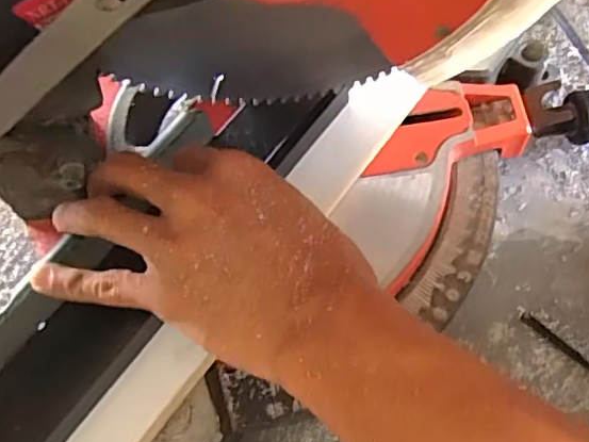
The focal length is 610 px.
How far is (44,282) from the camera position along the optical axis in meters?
0.300

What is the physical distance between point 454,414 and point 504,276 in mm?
269

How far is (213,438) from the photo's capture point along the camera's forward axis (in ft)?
1.087

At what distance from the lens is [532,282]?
421mm

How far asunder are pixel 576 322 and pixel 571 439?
0.914 ft

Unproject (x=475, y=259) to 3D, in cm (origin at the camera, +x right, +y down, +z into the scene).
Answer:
(11.6, 2.5, 37.9)

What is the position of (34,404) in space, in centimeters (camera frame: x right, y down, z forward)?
(-13.0, 9.3, 32.3)

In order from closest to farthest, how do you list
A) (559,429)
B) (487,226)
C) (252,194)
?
(559,429), (252,194), (487,226)

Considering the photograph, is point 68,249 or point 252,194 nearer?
point 252,194

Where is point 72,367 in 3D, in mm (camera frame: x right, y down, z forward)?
(-115, 77, 332)

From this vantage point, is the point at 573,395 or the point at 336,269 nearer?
the point at 336,269

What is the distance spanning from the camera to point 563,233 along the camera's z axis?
0.432m

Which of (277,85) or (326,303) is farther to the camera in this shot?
(277,85)

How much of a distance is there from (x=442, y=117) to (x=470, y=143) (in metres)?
0.026

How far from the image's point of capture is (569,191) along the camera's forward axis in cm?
44.5

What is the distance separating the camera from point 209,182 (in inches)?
10.37

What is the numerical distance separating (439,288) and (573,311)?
114 millimetres

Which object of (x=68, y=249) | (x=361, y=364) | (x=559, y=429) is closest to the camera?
(x=559, y=429)

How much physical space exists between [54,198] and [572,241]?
348 mm

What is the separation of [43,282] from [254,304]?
11.4cm

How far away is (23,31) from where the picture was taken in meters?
0.275

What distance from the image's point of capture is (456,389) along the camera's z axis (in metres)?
0.185

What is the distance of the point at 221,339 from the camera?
25.9cm
